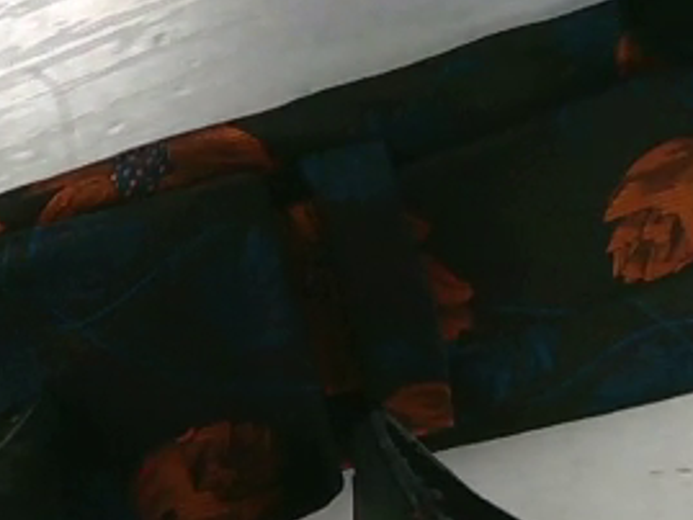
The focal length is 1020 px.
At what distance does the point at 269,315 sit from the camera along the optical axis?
0.479ft

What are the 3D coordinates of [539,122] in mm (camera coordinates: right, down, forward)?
(29, -21, 159)

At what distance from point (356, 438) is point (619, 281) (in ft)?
0.164

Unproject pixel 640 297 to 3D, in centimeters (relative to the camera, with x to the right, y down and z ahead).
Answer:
(4.7, 0.6, 16.9)

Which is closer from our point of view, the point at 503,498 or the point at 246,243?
the point at 246,243

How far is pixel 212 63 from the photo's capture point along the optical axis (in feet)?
0.543

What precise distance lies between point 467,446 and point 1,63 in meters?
0.104

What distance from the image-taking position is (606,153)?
6.32 inches

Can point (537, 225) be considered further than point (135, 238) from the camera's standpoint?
Yes

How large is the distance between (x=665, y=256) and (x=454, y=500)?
77mm

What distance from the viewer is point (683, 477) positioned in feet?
0.620

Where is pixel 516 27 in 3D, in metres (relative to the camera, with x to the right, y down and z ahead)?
(0.027, -0.037, 0.168)

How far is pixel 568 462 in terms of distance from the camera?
0.186 metres

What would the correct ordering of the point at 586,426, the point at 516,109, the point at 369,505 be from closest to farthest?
the point at 369,505 < the point at 516,109 < the point at 586,426

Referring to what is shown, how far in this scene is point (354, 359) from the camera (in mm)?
159

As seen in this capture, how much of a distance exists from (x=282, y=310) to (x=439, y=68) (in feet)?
0.157

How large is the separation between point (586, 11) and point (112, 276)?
0.276ft

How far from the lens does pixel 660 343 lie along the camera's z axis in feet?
0.562

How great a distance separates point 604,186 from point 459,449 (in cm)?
5.4

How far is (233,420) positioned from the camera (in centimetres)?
14.6

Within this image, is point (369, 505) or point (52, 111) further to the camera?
point (52, 111)

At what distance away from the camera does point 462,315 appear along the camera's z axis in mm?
167

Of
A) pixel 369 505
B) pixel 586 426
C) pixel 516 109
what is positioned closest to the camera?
pixel 369 505
